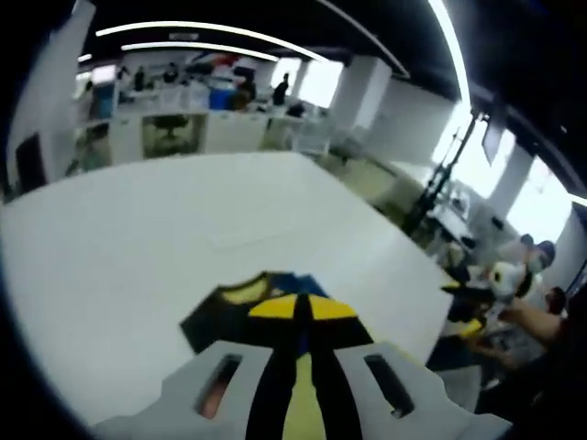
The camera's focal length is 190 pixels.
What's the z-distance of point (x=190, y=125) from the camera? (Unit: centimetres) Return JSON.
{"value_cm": 249.8}
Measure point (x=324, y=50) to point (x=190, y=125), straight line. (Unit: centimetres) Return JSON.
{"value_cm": 453.7}
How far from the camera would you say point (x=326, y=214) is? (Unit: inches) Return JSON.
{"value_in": 29.0}
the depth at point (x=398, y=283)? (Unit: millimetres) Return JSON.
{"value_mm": 541}
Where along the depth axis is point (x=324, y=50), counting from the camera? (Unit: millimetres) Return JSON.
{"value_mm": 4201}
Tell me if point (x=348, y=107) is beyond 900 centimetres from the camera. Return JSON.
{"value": false}
